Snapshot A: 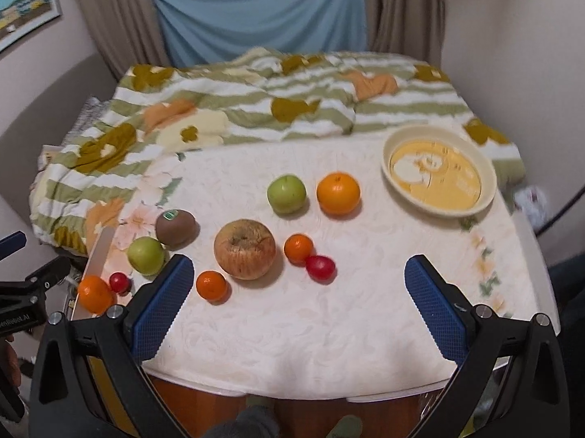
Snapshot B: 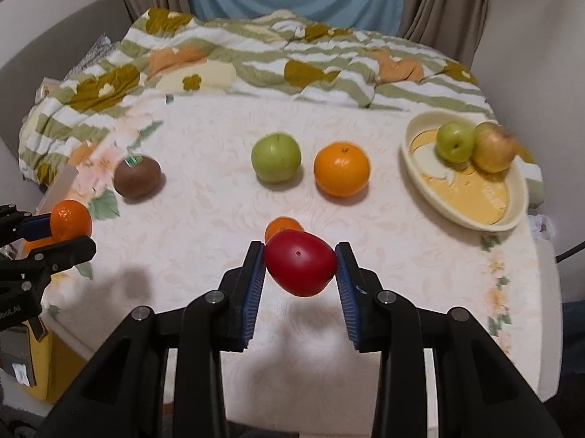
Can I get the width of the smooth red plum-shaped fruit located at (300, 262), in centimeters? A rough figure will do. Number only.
3
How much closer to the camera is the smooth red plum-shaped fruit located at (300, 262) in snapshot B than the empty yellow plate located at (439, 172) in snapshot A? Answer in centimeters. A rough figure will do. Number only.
25
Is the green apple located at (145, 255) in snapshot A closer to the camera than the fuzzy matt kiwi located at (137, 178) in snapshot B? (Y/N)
N
